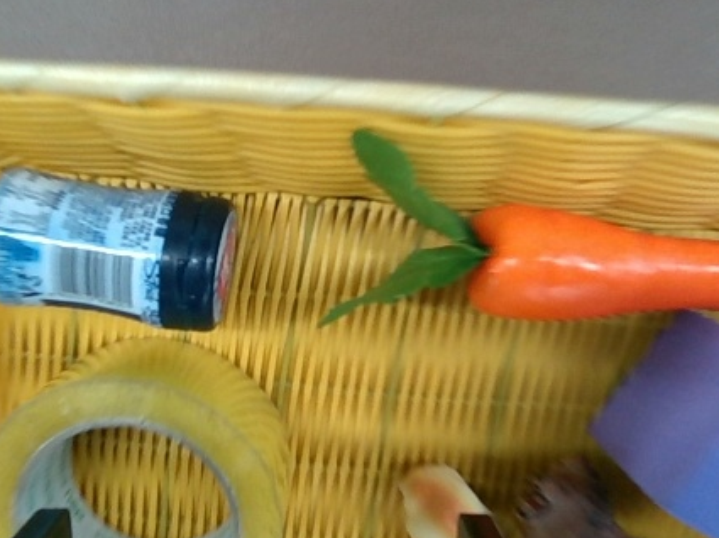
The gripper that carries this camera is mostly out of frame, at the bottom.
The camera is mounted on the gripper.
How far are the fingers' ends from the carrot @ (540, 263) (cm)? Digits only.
12.5
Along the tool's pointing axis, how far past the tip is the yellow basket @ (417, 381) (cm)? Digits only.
10.4
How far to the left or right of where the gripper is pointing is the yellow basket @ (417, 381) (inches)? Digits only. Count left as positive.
-2.1
